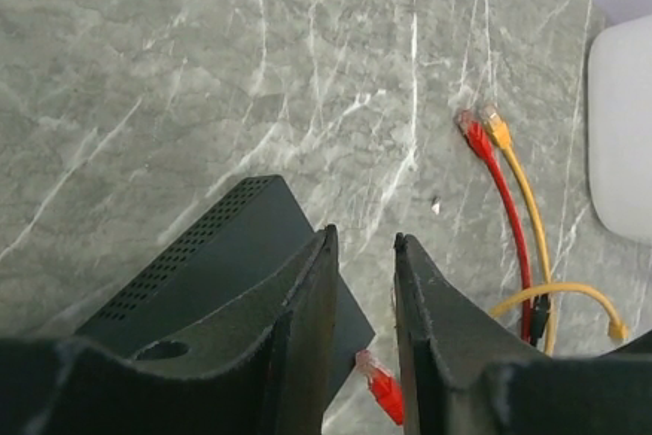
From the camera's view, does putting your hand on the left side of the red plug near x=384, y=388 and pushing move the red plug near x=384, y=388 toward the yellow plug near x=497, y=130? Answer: yes
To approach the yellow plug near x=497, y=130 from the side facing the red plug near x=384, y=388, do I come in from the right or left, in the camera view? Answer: left
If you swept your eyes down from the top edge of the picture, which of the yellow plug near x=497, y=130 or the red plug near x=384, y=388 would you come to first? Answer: the yellow plug
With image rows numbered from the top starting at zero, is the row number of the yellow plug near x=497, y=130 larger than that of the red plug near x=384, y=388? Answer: no
